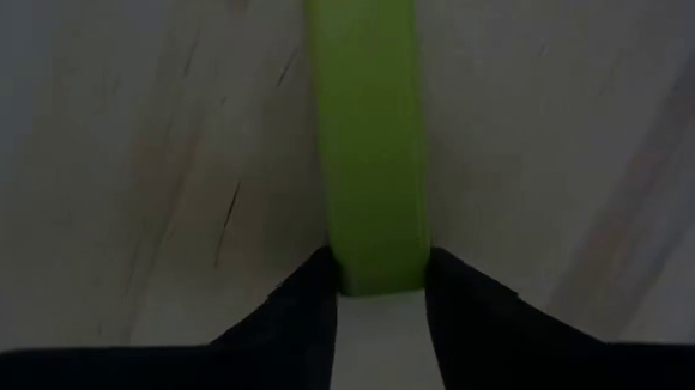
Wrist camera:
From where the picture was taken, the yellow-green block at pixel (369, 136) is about 91 millimeters away.
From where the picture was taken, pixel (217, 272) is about 106 millimeters away.
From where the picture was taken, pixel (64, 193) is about 100 millimeters away.
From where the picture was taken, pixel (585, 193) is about 107 millimeters away.
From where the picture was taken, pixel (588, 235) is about 110 millimeters away.
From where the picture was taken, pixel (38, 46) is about 92 millimeters away.
